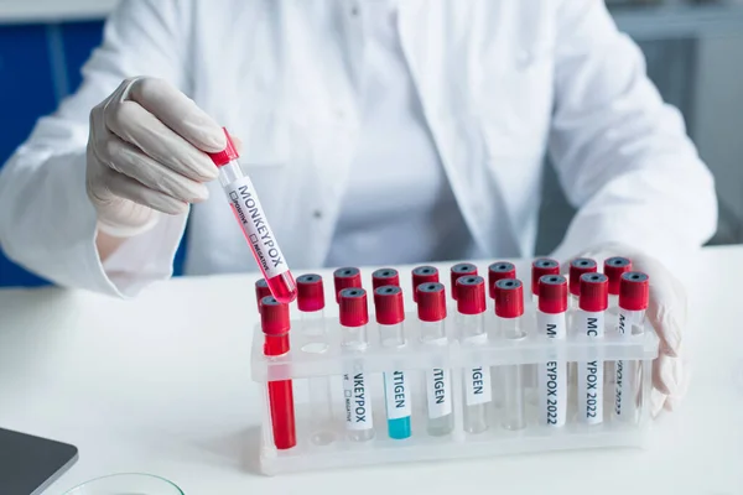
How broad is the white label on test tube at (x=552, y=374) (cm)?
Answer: 1.6 centimeters
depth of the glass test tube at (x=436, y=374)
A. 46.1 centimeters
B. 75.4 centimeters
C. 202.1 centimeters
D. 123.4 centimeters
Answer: B.
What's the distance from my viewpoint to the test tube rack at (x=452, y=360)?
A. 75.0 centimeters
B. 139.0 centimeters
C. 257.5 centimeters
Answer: A.
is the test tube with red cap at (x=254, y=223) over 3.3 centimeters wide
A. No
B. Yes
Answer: A.
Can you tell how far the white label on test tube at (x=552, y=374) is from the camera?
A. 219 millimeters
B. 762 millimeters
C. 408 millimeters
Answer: B.
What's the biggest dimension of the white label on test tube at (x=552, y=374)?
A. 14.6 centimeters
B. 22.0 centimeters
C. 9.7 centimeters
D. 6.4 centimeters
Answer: D.
